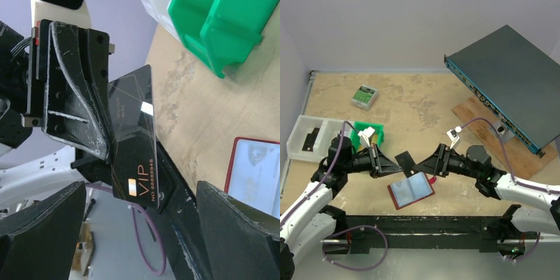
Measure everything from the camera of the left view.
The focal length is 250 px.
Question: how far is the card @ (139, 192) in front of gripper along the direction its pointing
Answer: I'd say 0.8 centimetres.

